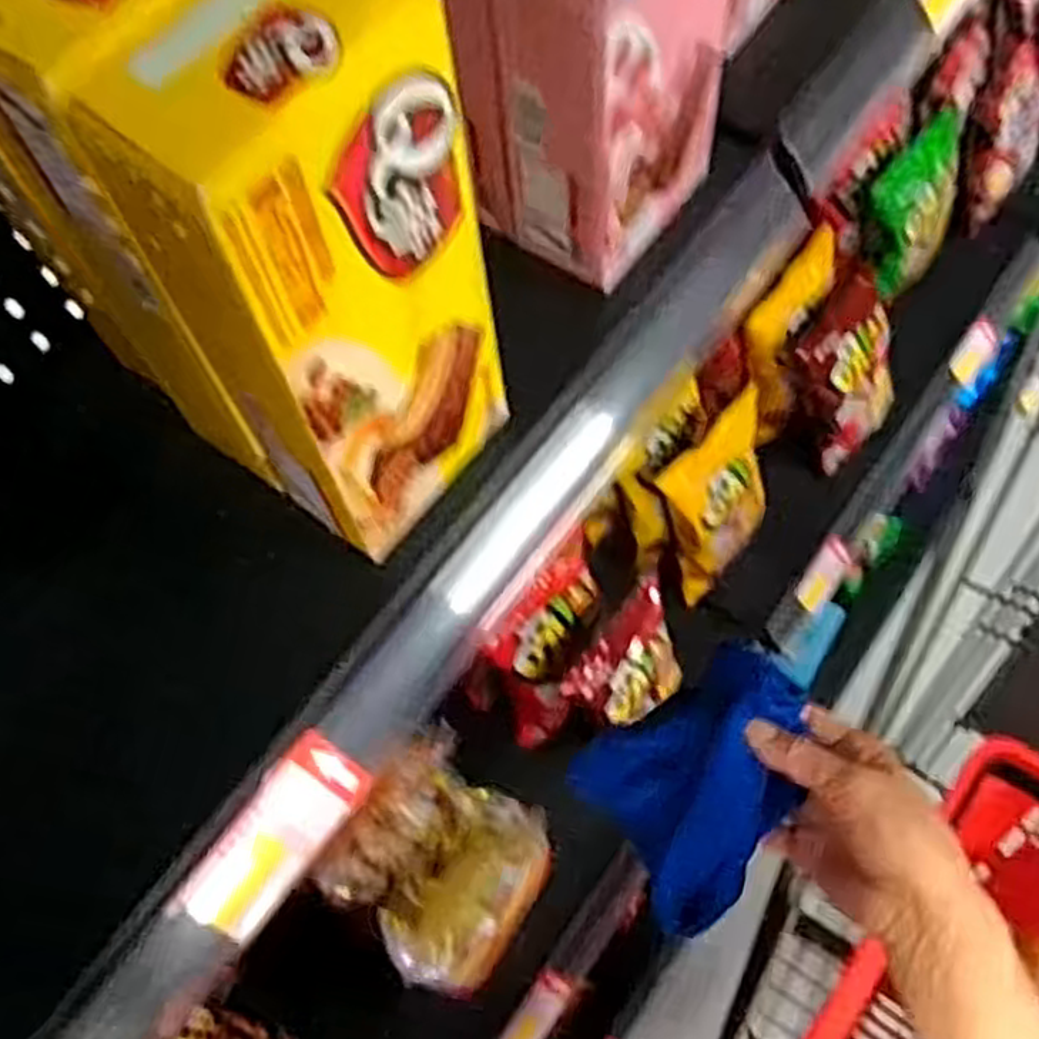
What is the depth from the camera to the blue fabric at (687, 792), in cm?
53.9
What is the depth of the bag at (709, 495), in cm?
107.4
